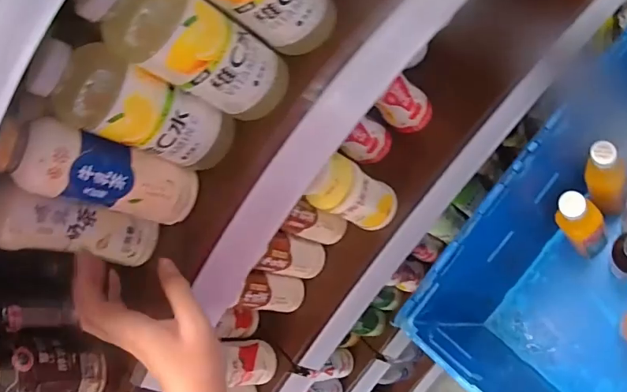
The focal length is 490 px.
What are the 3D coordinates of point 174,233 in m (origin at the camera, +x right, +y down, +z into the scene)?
(-0.141, 0.032, 0.476)

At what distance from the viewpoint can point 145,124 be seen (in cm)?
36.3

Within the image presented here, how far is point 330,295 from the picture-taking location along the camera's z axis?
706mm

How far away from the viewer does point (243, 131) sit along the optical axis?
17.48 inches

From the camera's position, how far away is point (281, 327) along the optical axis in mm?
741

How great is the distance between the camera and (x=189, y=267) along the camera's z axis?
0.452m

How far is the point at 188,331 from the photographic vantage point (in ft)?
1.185

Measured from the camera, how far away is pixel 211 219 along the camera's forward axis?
1.439 ft

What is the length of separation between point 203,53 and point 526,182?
492mm

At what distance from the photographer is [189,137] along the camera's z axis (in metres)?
0.401

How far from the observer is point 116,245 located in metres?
0.435

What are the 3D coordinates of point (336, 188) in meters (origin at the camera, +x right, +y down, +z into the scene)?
(0.027, -0.008, 0.566)

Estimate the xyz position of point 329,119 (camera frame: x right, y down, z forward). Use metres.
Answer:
(0.012, -0.064, 0.407)
